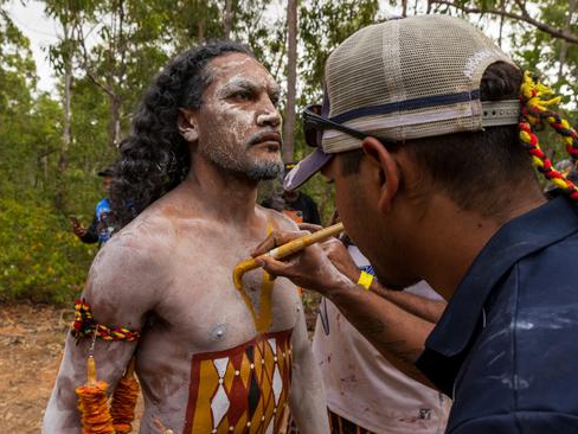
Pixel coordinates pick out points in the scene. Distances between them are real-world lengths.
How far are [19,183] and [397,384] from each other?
63.2 feet

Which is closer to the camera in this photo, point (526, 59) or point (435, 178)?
point (435, 178)

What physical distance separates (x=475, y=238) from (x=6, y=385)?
5834mm

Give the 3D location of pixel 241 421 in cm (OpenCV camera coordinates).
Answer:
(-15, 65, 167)

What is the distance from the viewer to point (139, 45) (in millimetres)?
14602

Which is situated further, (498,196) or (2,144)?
(2,144)

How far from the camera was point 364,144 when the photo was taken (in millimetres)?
1035

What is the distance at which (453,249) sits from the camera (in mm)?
992

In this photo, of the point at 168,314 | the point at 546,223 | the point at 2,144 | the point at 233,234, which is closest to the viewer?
the point at 546,223

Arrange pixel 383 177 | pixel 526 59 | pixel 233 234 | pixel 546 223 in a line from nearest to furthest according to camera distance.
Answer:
pixel 546 223 < pixel 383 177 < pixel 233 234 < pixel 526 59

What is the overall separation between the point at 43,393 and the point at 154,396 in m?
4.40

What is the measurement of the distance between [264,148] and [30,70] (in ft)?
93.0

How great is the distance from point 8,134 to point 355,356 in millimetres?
22929

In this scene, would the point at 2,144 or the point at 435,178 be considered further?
the point at 2,144

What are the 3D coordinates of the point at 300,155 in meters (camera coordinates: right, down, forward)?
(0.27, -1.45, 12.37)

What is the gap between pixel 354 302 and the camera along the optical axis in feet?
5.57

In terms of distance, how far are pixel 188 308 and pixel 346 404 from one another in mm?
1190

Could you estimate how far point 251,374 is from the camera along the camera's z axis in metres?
1.67

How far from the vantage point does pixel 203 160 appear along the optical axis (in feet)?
6.19

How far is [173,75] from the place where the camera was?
1.98m

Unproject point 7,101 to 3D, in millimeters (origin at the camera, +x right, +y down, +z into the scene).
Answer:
(-12893, -5294, 23938)

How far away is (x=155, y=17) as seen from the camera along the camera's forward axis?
40.9 ft

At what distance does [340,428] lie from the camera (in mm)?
2521
